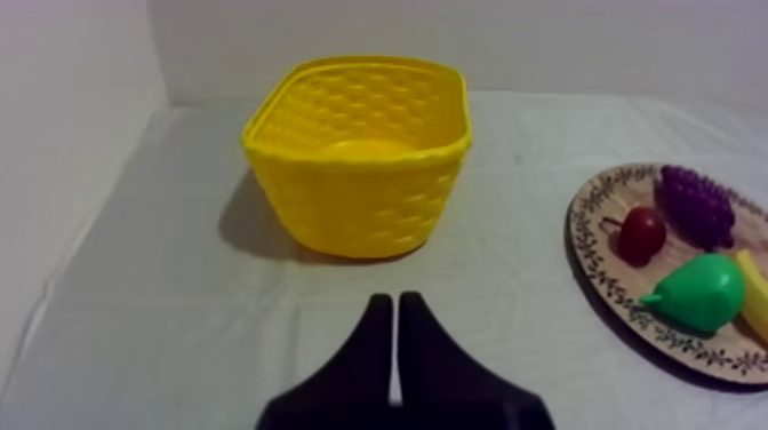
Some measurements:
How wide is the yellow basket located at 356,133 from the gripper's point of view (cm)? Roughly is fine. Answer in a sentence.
Edge to edge, the yellow basket located at 356,133 spans 17 centimeters.
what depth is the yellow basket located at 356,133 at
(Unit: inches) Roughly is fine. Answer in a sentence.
The yellow basket located at 356,133 has a depth from the camera of 21 inches.
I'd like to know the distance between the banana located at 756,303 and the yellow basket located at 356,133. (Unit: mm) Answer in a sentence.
The actual distance between the banana located at 756,303 and the yellow basket located at 356,133 is close to 482 millimeters.
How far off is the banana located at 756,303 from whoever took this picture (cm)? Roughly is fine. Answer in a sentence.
From the lens, the banana located at 756,303 is about 28 centimeters away.
